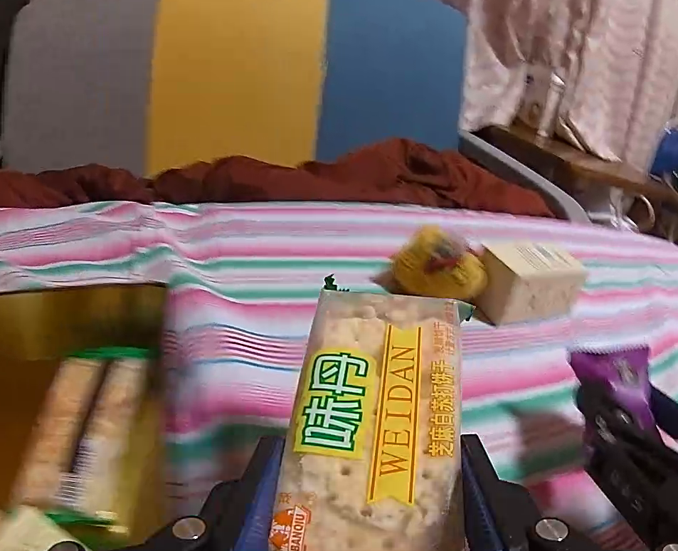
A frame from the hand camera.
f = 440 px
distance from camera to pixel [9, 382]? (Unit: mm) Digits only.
209

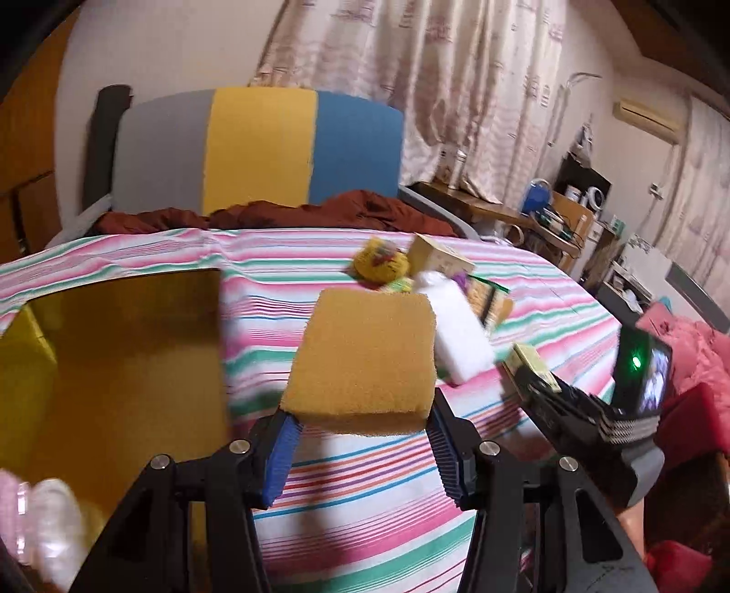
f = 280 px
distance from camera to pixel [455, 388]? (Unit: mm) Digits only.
246

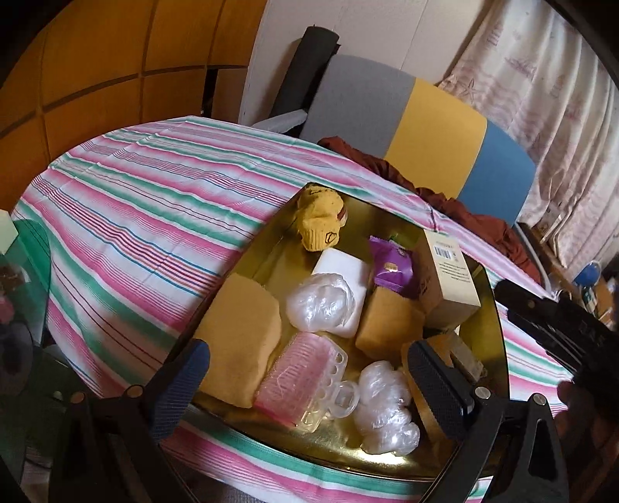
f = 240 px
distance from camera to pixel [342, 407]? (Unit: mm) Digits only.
139

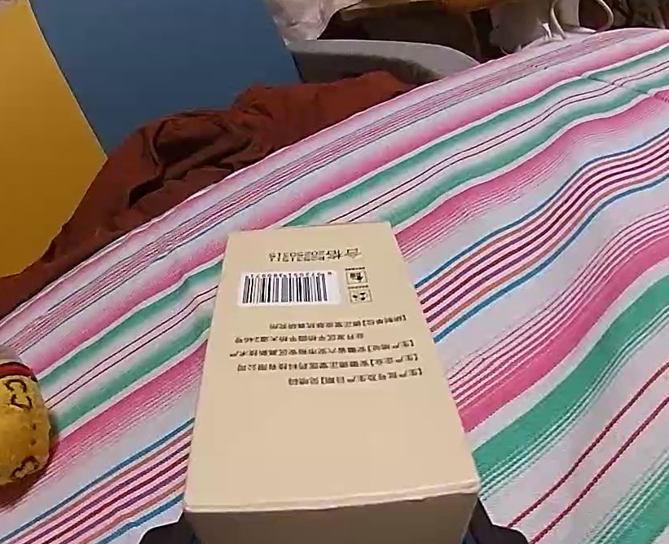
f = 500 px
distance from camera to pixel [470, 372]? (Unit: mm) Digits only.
156

